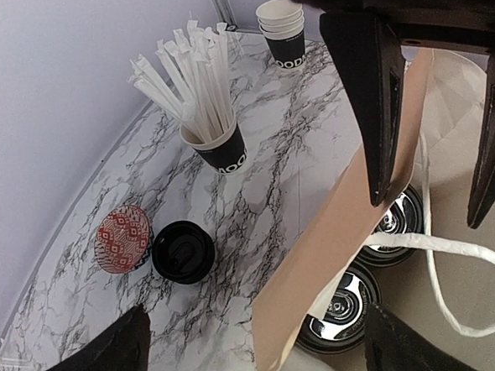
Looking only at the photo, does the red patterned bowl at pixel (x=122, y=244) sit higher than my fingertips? yes
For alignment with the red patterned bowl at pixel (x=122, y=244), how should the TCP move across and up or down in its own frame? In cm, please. left by 23.1, then down by 21.2
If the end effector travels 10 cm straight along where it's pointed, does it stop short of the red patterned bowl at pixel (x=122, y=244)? yes
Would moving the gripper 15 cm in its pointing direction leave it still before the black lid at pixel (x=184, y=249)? yes
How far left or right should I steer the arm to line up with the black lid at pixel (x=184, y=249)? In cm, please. left by 10.4
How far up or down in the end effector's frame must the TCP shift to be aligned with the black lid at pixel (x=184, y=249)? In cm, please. down by 17.9
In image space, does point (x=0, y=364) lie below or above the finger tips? below
